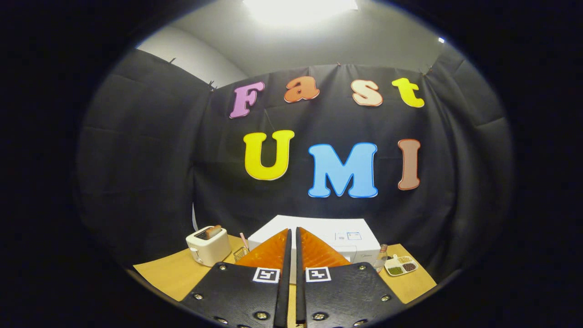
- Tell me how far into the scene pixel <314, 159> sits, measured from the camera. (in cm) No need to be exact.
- The depth is 71 centimeters.
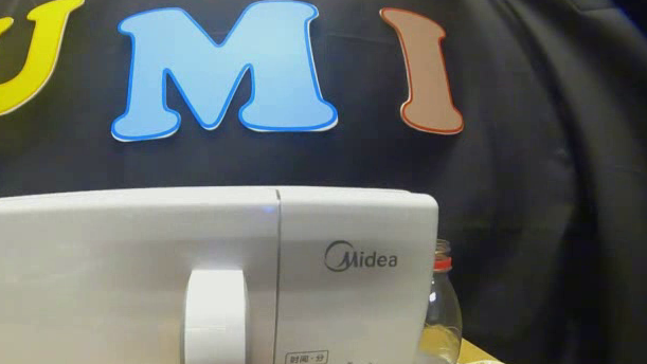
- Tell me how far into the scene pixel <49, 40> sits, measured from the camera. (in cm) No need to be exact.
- The depth is 43 centimeters.
